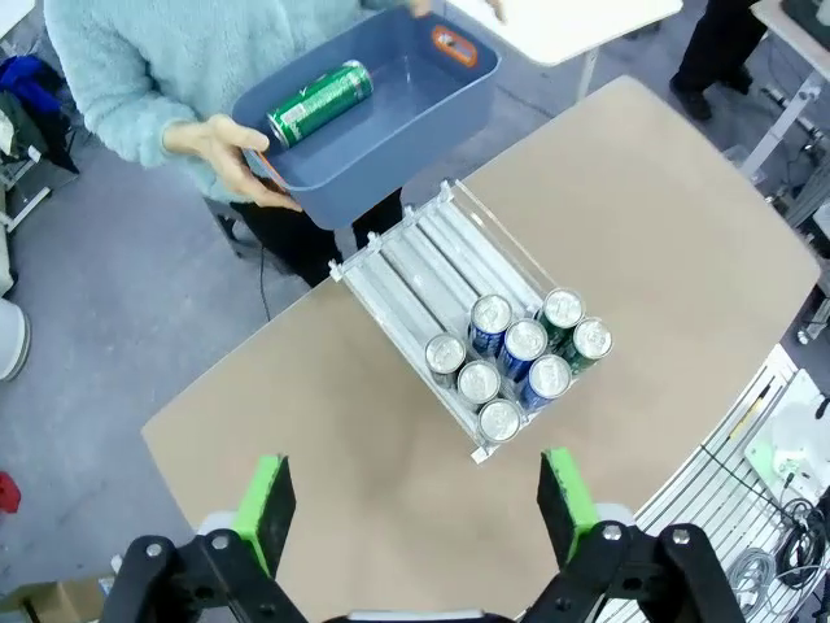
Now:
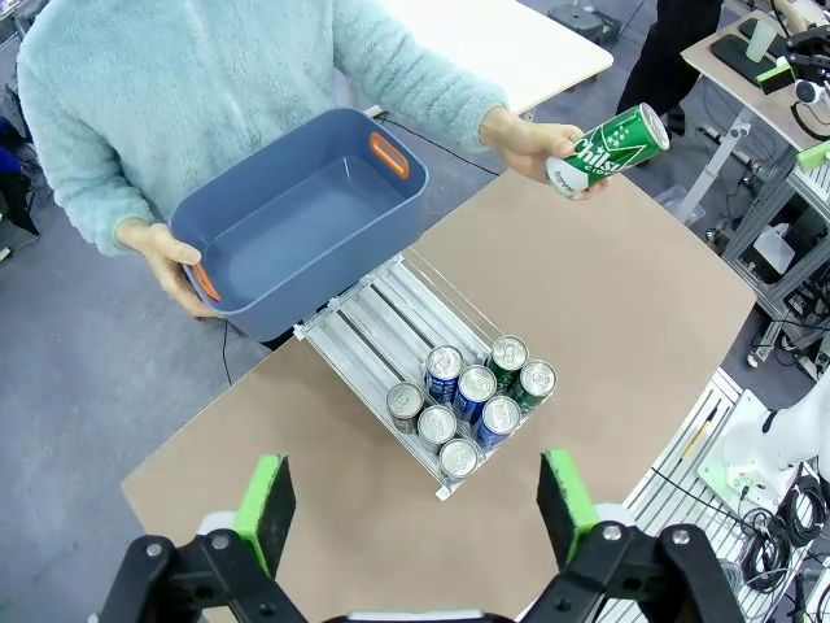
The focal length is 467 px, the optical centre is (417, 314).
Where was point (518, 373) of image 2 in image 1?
[571, 330]
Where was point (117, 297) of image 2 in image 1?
[157, 234]
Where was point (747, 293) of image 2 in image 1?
[812, 262]
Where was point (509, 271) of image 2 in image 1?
[566, 219]
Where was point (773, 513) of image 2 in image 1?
[814, 505]
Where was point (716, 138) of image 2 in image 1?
[780, 101]
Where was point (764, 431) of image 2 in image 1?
[817, 417]
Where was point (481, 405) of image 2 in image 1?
[528, 364]
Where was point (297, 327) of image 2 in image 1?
[334, 267]
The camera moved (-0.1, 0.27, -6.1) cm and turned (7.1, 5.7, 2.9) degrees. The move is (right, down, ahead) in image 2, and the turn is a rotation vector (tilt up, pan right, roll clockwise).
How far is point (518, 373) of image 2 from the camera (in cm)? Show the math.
Match in image 1: (571, 330)
Lens distortion: small
With the camera's turn undone = (571, 330) rotated by (-7.1, -5.7, -2.9) degrees = (524, 381)
Parallax in y = 381 − 373 = 8 px, too small to triangulate
Estimated depth ≈ 63.9 cm
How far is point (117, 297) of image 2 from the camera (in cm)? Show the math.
Match in image 1: (157, 234)
Lens distortion: too large to triangulate
Estimated depth ≈ 179.7 cm
